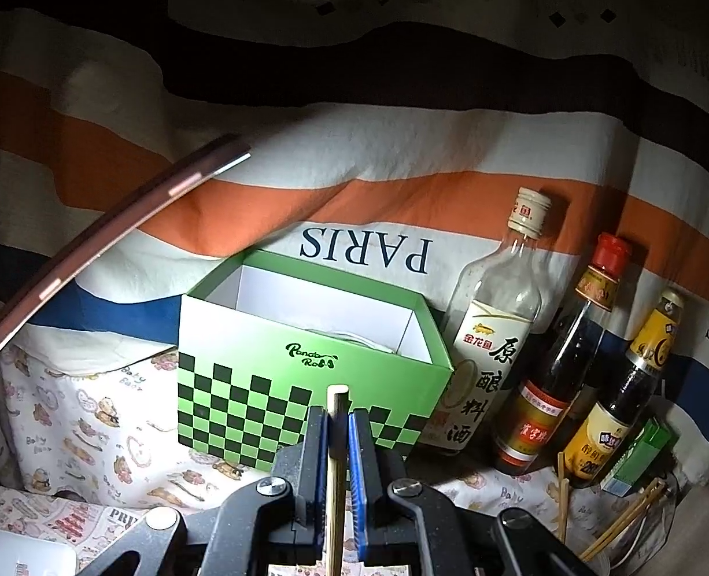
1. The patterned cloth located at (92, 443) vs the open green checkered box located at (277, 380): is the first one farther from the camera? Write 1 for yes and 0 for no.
1
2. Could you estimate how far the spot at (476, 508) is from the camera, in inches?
11.3in from the camera.
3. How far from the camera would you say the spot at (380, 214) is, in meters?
The depth is 0.315m.
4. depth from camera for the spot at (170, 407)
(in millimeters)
Its depth is about 272mm.
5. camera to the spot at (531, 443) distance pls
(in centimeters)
About 29.6cm.
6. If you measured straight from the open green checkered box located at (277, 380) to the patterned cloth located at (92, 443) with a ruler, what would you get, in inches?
About 10.3in apart.
